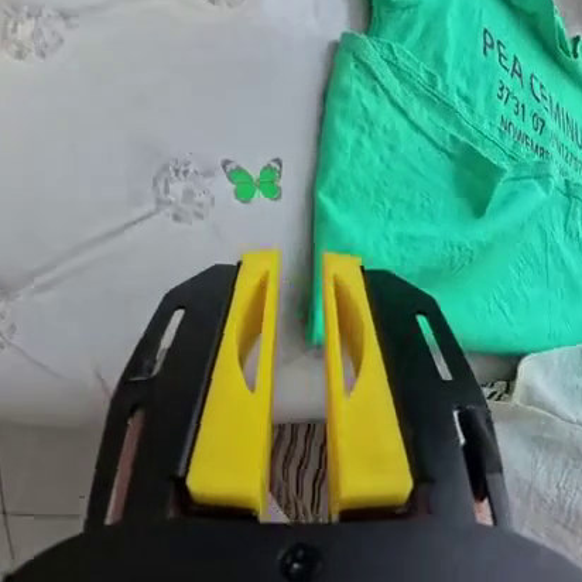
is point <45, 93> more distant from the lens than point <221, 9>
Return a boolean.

False

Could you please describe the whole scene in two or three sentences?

A black gripper with two yellow fingers reaches over a white, tufted surface that looks like a mattress or cushion. A small green butterfly with dark-tipped wings lies on it, and a green garment with dark printed lettering is at the upper right. Brown patterned fabric, some pale fabric and light floor tiles can be seen lower down.

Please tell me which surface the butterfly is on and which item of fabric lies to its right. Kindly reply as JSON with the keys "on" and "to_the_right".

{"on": "white tufted surface", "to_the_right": "green garment with dark lettering"}

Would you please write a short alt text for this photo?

A gripper with yellow fingers is held over a white tufted surface with a green butterfly and a green garment on it.

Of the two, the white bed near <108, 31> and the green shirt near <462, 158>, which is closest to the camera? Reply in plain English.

The white bed is closer.

